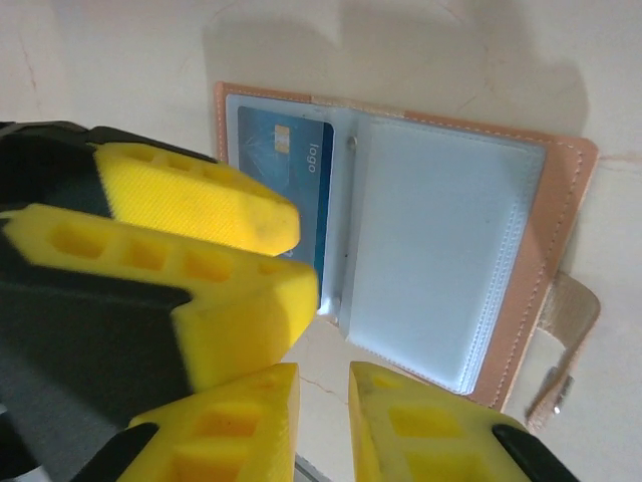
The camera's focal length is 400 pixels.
- If the blue credit card were picked up and set down at the tan card holder located at (452, 251), which way would it have moved across the image: left or right?
- Right
- To be placed on the tan card holder located at (452, 251), does the blue credit card have to go down or up in the frame?
- Down
- Looking at this image, if the gripper moves 4 cm forward, will the fingertips stop short of the blue credit card? Write 1 for yes and 0 for no.
- 1
